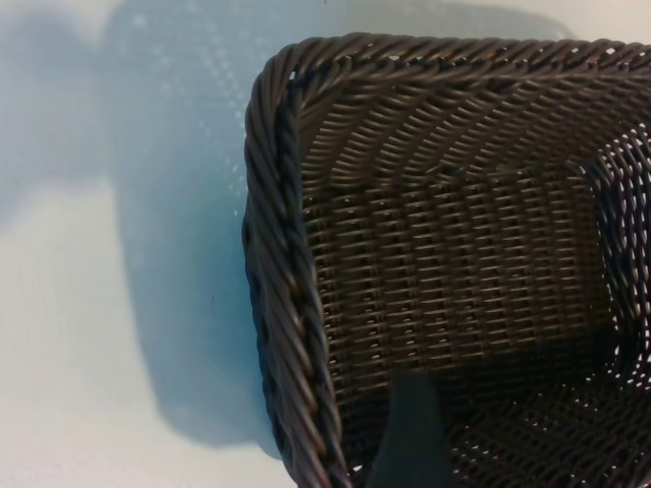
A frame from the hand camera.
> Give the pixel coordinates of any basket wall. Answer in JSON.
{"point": [296, 306]}
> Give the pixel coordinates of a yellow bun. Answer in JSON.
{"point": null}
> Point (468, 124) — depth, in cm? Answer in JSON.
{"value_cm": 18.5}
